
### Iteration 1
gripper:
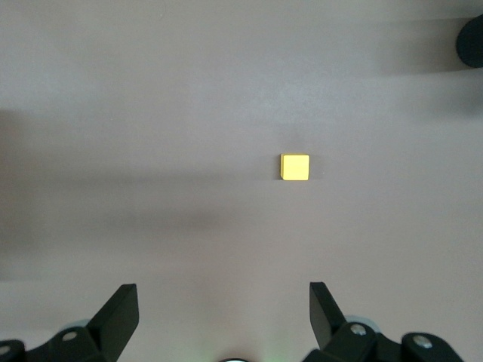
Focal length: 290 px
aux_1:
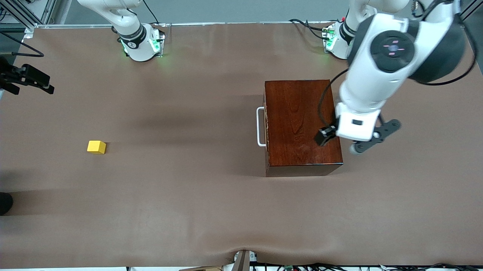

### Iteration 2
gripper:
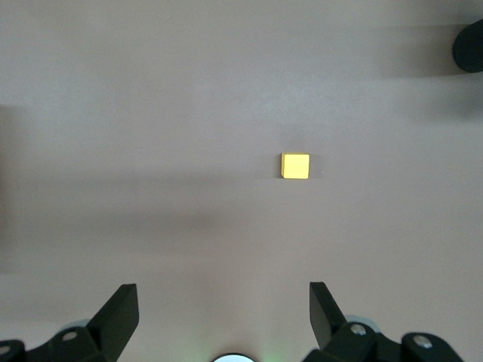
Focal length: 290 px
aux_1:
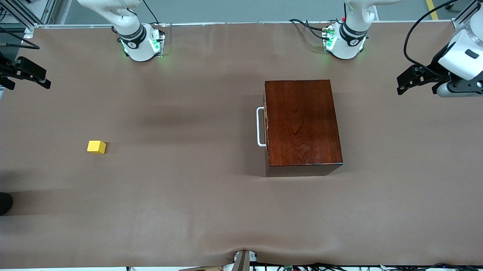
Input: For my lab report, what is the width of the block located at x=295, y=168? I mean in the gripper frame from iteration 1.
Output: 5.6 cm.
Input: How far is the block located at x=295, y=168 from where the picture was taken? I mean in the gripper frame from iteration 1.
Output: 57.8 cm.
